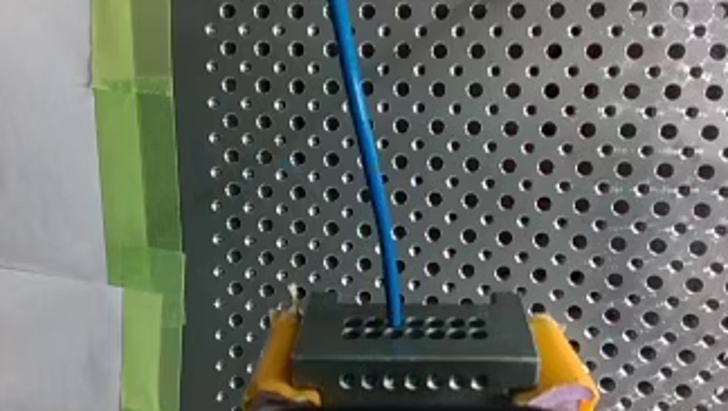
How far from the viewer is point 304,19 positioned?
0.381m

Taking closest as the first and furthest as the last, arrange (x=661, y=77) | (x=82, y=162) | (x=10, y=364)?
1. (x=661, y=77)
2. (x=82, y=162)
3. (x=10, y=364)

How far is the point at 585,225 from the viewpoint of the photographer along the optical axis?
1.182 ft

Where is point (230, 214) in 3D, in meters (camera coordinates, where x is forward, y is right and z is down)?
(0.407, -0.079, 0.006)

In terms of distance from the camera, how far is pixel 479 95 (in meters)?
0.368

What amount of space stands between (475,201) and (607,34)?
11.0cm

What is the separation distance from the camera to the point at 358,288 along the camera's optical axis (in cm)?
39.5

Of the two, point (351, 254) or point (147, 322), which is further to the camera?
point (147, 322)

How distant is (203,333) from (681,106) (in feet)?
0.996

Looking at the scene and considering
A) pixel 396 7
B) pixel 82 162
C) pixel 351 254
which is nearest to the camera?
pixel 396 7

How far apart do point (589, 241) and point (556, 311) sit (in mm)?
44

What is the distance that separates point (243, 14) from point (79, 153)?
0.134 m

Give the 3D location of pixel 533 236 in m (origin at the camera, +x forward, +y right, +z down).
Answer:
(0.367, 0.093, 0.017)

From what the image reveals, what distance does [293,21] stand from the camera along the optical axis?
0.383 metres

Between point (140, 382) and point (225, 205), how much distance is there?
13.2 centimetres

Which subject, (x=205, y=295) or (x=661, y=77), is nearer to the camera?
(x=661, y=77)

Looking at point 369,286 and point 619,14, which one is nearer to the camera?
point 619,14

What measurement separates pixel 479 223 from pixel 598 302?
78 mm

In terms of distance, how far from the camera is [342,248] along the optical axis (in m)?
0.394

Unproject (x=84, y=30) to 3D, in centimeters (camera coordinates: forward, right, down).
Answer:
(41.3, -16.3, -10.2)

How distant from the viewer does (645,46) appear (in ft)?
1.122

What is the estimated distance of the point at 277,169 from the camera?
15.62 inches

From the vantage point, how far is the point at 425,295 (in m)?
0.387
